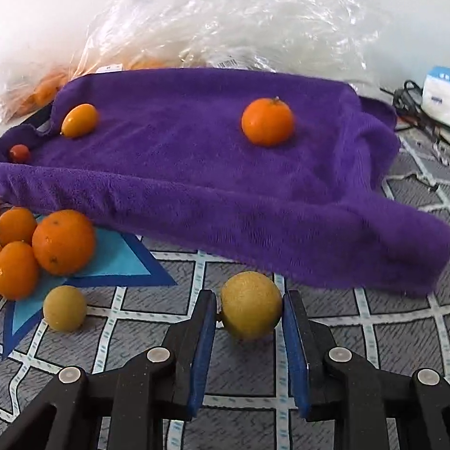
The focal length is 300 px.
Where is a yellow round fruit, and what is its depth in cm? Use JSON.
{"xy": [251, 305], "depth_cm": 10.6}
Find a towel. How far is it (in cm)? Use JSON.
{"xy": [219, 176], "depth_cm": 20.6}
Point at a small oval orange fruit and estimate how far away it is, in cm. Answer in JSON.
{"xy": [79, 120], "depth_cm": 24.2}
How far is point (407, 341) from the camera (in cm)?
12.2
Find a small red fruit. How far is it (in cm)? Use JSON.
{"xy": [19, 152], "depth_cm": 21.5}
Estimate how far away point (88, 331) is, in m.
0.128
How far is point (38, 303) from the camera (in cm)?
13.6
